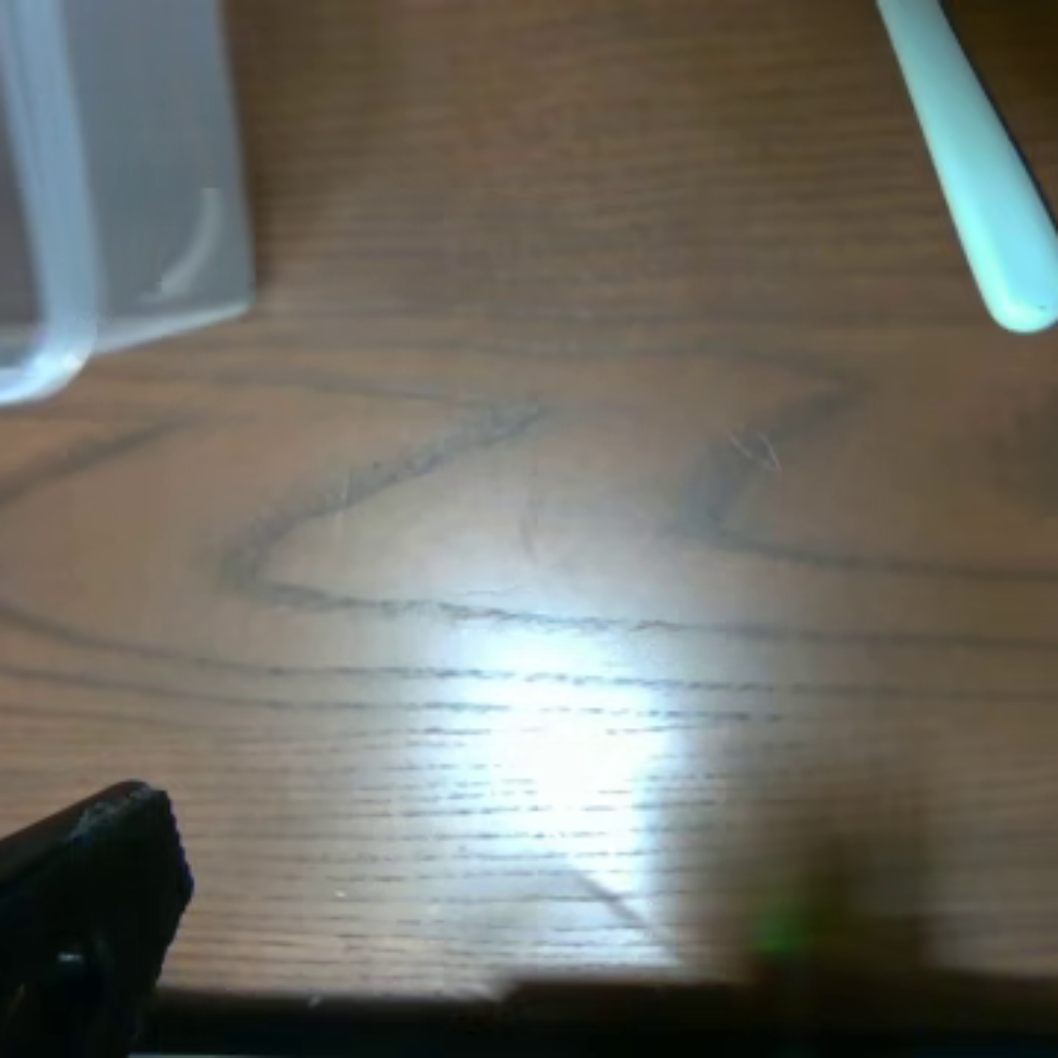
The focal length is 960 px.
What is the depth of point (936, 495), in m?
0.261
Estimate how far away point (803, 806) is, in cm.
28.9
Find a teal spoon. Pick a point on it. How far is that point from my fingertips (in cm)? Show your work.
Where the fingertips would meet: at (621, 875), depth ≈ 9.5 cm
Teal spoon: at (1006, 233), depth ≈ 23.6 cm
Forward = object depth - fingertip depth = 23.6 - 9.5 = 14.1 cm
Right of the fingertips ≈ 9.6 cm
Down from the fingertips ≈ -10.7 cm
Distance = √(forward² + right² + down²) = √(14.1² + 9.6² + (-10.7)²) = 20.1 cm
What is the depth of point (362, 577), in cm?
28.3
